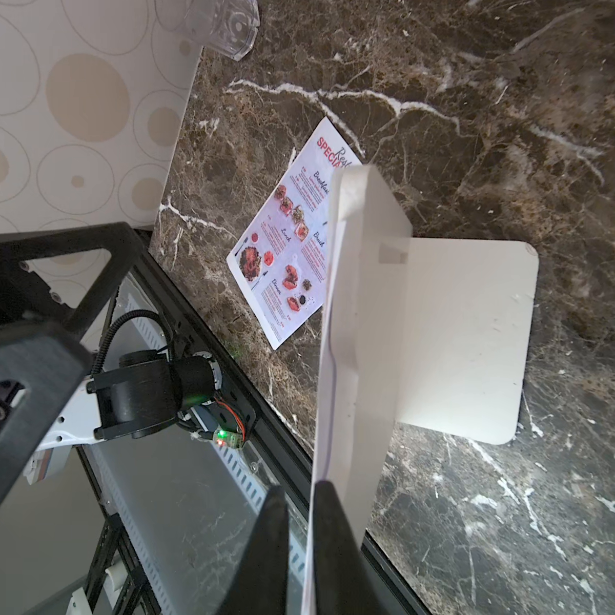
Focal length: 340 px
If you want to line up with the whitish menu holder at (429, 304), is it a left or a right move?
right
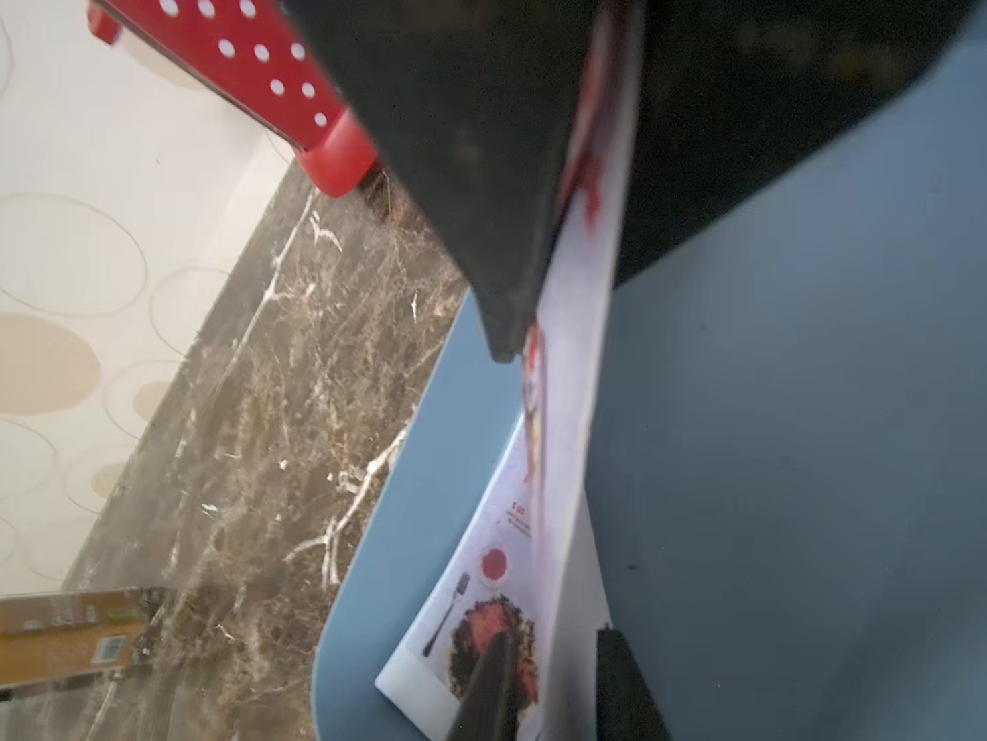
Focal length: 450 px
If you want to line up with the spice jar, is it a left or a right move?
left
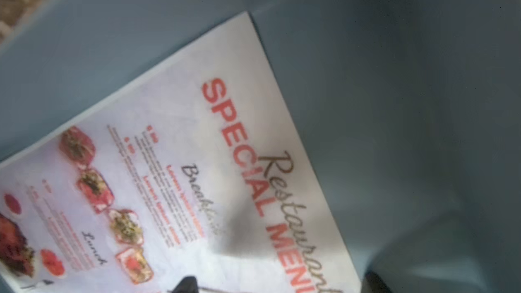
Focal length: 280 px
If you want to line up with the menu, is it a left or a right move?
left
